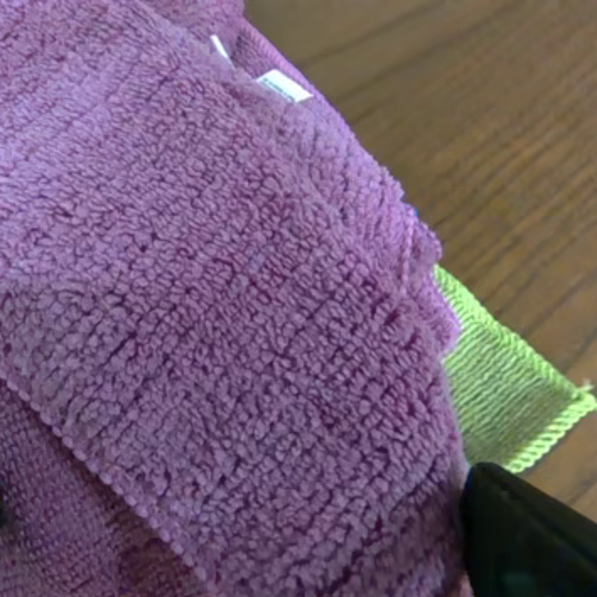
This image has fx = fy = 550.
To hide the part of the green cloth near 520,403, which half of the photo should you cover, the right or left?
right
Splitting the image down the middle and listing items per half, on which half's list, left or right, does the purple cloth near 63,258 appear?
left
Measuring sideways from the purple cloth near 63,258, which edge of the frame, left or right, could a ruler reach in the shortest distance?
left
